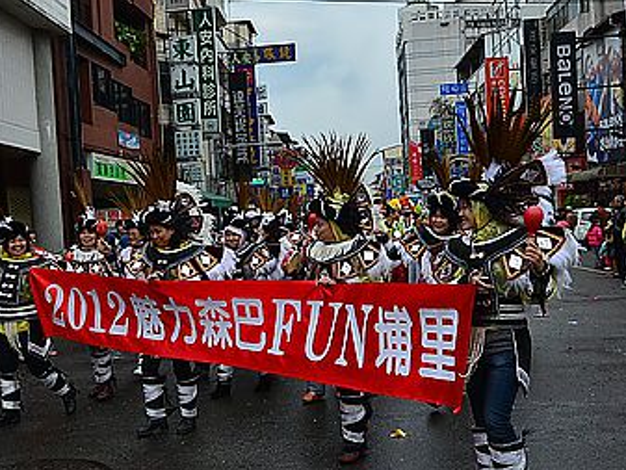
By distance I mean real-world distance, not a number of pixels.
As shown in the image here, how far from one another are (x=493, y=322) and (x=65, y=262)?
5216 mm

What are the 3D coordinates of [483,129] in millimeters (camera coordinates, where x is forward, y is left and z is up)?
(5568, -1097, 681)

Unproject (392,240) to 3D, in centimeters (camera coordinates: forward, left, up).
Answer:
(735, -68, -5)

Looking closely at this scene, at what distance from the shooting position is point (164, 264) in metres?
7.23

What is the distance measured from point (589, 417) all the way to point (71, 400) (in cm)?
473

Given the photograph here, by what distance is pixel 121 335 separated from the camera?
7.47m

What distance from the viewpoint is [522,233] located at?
5119mm

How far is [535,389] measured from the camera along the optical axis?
860 cm

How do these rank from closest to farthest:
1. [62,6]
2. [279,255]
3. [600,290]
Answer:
[279,255] → [600,290] → [62,6]

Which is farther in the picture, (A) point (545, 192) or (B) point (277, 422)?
(B) point (277, 422)

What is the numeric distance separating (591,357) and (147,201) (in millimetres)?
5547

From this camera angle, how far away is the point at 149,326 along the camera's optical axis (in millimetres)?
7271

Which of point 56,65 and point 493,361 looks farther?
point 56,65

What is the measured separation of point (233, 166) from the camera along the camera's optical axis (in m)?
53.5

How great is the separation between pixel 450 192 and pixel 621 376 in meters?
4.75

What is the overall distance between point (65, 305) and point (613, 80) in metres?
32.4

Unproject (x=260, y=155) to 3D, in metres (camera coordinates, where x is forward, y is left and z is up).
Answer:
(65.56, 4.01, 6.12)

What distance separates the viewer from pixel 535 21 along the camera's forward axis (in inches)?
1783

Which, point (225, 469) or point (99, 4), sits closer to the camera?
point (225, 469)

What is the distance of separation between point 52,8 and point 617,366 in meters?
18.9

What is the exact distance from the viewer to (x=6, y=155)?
24642mm

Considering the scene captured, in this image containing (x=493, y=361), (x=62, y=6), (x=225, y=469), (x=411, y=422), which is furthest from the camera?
(x=62, y=6)

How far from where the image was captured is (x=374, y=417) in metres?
7.64
